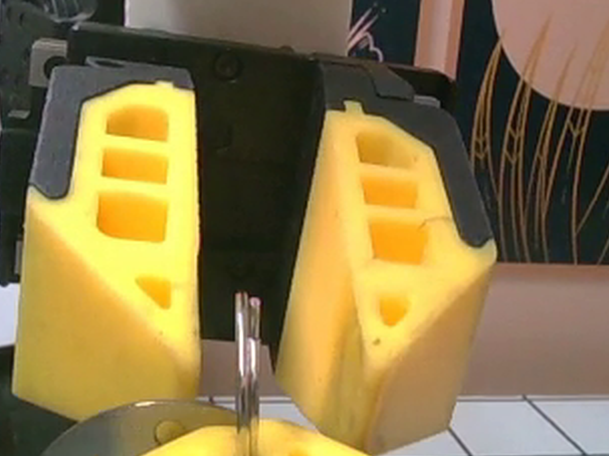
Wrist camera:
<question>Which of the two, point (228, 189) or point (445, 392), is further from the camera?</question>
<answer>Seen from the camera, of point (228, 189) and point (445, 392) the further one is point (228, 189).</answer>
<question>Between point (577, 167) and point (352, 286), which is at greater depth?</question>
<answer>Between point (352, 286) and point (577, 167), the one that lies farther from the camera is point (577, 167).</answer>
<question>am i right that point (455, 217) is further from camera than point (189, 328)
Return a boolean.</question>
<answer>true</answer>
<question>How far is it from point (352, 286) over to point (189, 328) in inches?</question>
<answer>The direct distance between point (352, 286) and point (189, 328) works out to 1.0 inches.</answer>
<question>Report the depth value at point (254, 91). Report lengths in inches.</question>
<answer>The depth of point (254, 91) is 6.6 inches.</answer>
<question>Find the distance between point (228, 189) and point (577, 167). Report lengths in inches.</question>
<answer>The distance separating point (228, 189) and point (577, 167) is roughly 28.3 inches.</answer>
